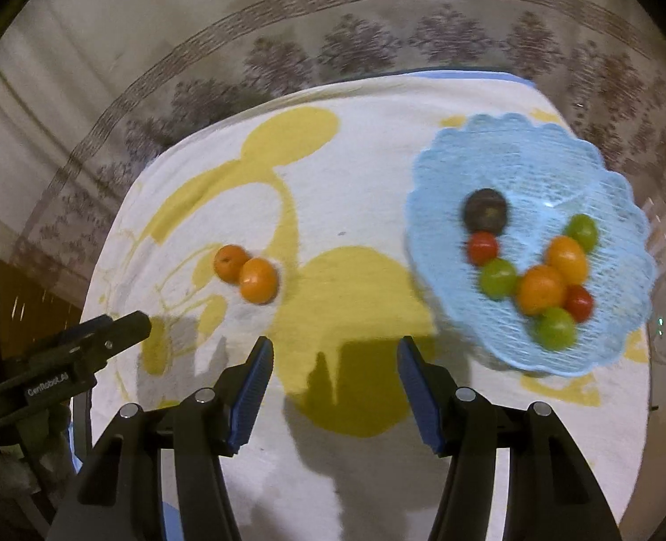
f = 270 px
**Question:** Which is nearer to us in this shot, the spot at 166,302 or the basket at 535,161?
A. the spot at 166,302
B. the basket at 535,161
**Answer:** B.

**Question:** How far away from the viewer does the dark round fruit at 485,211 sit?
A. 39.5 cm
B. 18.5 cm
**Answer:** B.

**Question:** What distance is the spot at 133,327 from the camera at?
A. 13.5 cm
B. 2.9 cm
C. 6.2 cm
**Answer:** A.

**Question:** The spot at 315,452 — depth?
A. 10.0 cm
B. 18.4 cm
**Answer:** B.

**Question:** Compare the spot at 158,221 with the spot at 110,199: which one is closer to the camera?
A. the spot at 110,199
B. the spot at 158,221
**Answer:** B.

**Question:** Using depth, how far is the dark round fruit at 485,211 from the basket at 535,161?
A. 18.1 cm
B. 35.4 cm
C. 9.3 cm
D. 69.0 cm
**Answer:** C.

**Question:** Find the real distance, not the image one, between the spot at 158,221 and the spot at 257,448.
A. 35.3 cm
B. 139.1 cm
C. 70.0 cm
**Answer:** A.

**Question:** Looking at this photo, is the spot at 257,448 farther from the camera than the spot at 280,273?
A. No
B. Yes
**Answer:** A.

